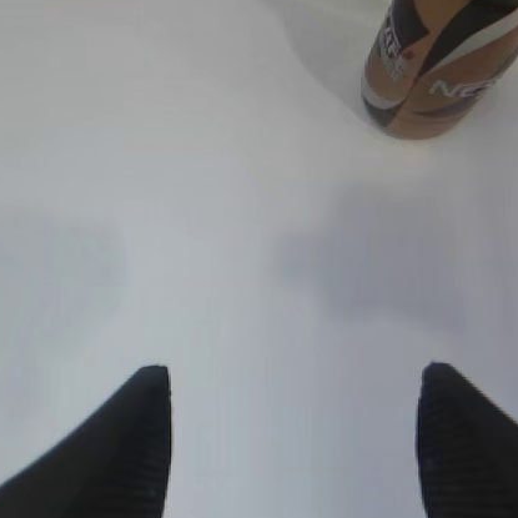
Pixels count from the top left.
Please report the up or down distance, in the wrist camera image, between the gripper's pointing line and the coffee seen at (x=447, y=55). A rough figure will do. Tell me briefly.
You need 56 millimeters up.

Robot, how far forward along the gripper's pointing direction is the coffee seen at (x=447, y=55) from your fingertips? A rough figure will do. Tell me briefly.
Still 155 millimeters.

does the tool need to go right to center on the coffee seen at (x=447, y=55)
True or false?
true

